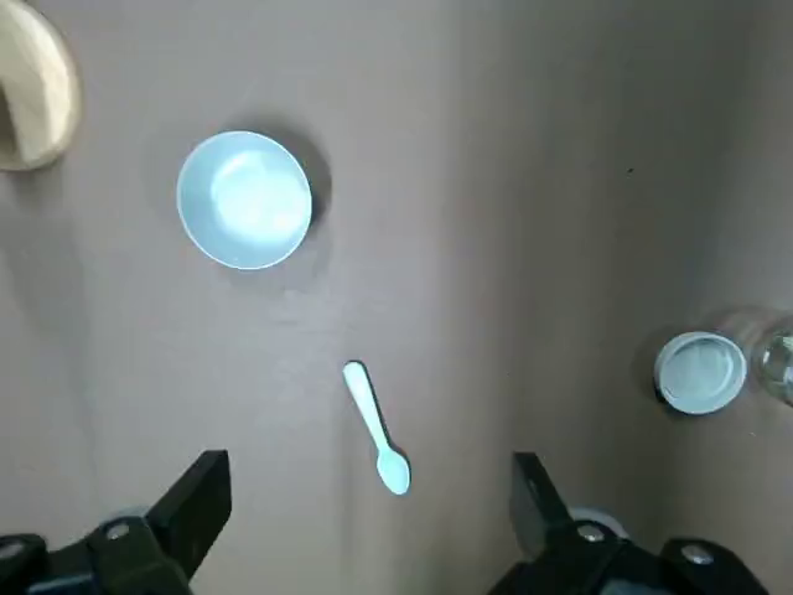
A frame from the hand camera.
[request] Robot, how far are your fingertips from the spoon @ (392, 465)?
[reply] approx. 0.387 meters
[request] how far is the white bowl @ (243, 192) off the gripper centerline, left or right?
[reply] 0.145 meters left
[request] find the forward offset of the white bowl @ (243, 192) from the fingertips along the tool axis
[reply] approx. 0.316 meters
[request] How far above or below the gripper's pointing line is the white bowl @ (243, 192) in the wrist camera image?
[reply] 0.118 meters up
